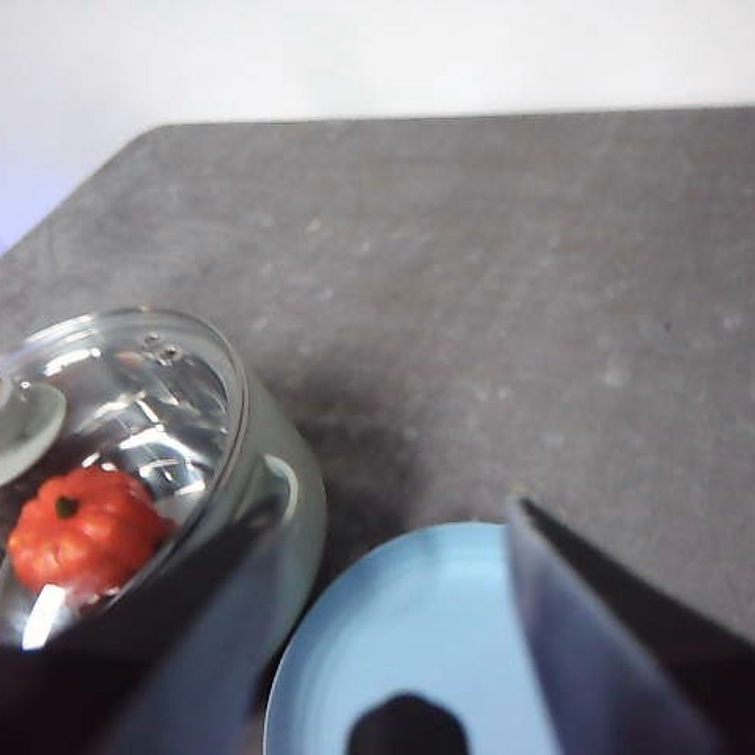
Report the horizontal and vertical correction that brings the gripper in line with the blue plate at (417,620).
[A] right by 0.5 in, down by 8.1 in
[B] right by 0.5 in, up by 8.1 in
=> [A] right by 0.5 in, down by 8.1 in
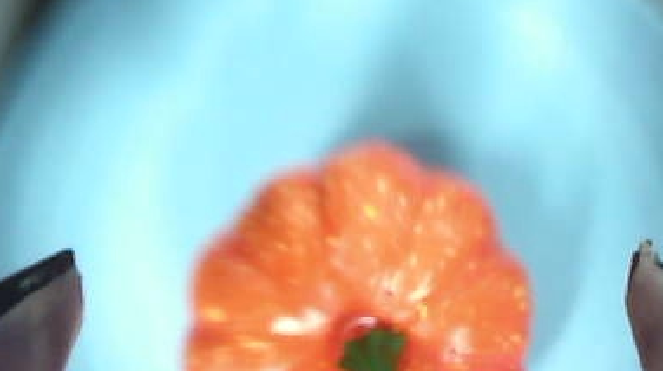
Report the horizontal and vertical correction that brings the gripper in line with the pumpkin at (365,292). I need it in inches.
=> Right by 0.1 in, down by 0.7 in.
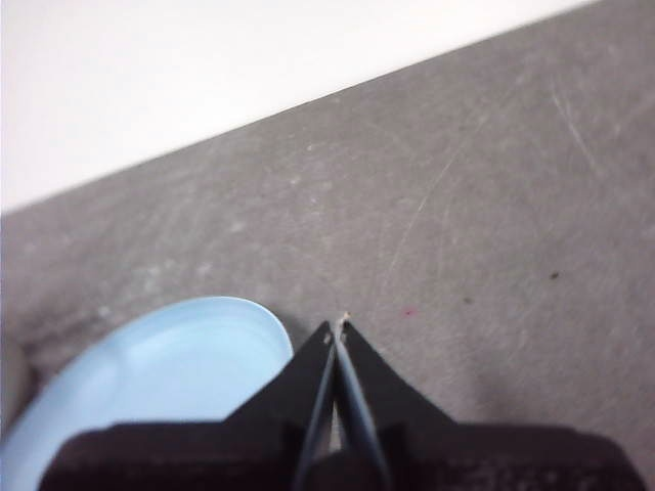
Report the horizontal and vertical correction that brings the gripper in line with the blue plate at (187,362).
[A] left by 4.1 in, down by 4.9 in
[B] right by 4.1 in, down by 4.9 in
[C] left by 4.1 in, up by 4.9 in
[D] right by 4.1 in, up by 4.9 in
=> [A] left by 4.1 in, down by 4.9 in
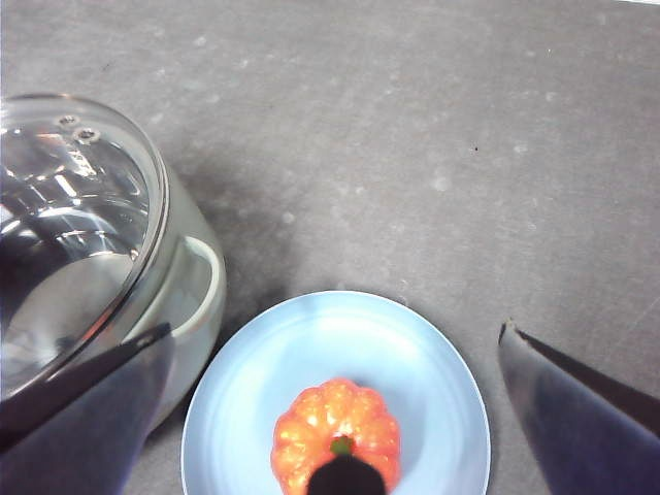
Report the horizontal and vertical correction that brings the gripper in line with the blue plate at (317,337).
[A] left by 0.6 in, up by 4.8 in
[B] left by 0.6 in, down by 4.8 in
=> [B] left by 0.6 in, down by 4.8 in
